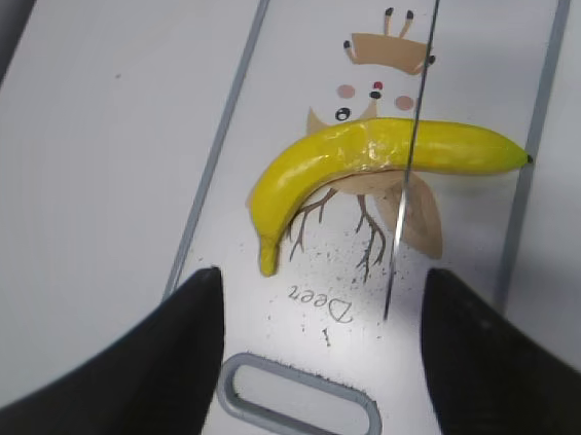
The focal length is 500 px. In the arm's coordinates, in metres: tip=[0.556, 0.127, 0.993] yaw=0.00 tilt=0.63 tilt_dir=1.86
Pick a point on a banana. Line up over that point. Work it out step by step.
Banana: at (366, 146)
Spot straight below the gripper: (386, 300)
Gap right in the image: about -0.007 m
Gap up in the image: about 0.092 m
Image right, in the arm's axes = (cos(yaw), sin(yaw)) = (cos(0.00), sin(0.00)) = (1.000, 0.000)
Image up, in the arm's axes = (-sin(yaw), cos(yaw)) = (0.000, 1.000)
Move = gap right * image right + gap up * image up = -0.007 * (1.000, 0.000) + 0.092 * (0.000, 1.000) = (-0.007, 0.092) m
New position = tip + move = (0.556, 0.127) + (-0.007, 0.092) = (0.549, 0.219) m
Length of the move = sqrt((-0.007)^2 + 0.092^2) = 0.092 m
Lined up before moving (within 0.02 m)? 0.092 >= 0.02, so no
